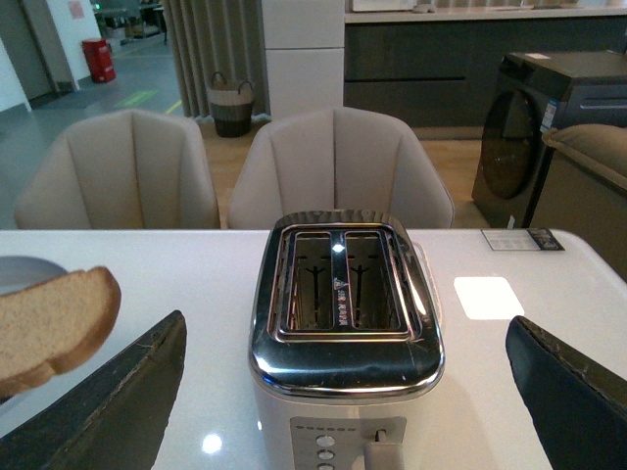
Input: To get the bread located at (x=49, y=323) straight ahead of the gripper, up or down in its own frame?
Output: In gripper coordinates, the vertical direction toward the bread located at (x=49, y=323) is down.
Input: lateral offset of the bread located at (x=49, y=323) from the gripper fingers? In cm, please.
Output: Maybe 18.0 cm to the left.
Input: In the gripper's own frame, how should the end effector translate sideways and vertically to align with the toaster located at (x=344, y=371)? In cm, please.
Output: It's 1.3 cm to the right and 14.4 cm down in the gripper's frame.
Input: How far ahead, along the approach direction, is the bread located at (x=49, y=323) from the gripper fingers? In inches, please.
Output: Around 4.5 in forward.
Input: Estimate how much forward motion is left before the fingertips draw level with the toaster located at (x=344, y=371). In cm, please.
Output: Still 11.1 cm.
